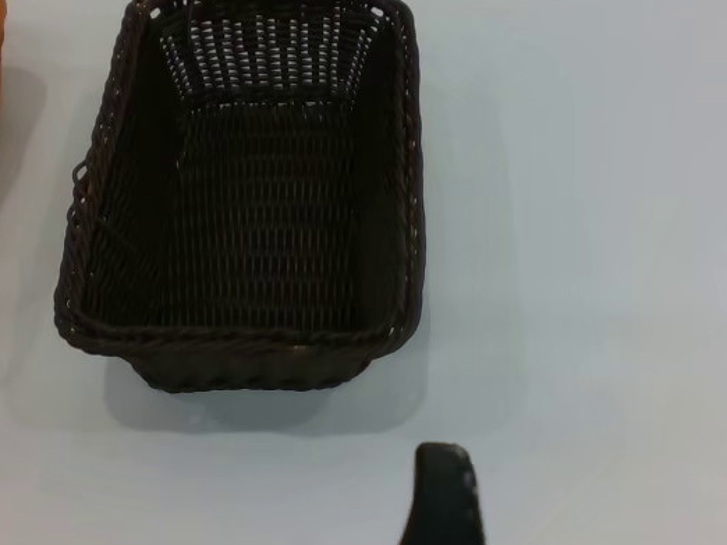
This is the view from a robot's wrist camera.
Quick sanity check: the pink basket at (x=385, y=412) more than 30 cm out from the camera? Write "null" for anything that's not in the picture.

null

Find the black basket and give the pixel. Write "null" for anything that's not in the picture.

(x=248, y=195)

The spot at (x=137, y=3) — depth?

approx. 55.7 cm

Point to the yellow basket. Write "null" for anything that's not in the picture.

null

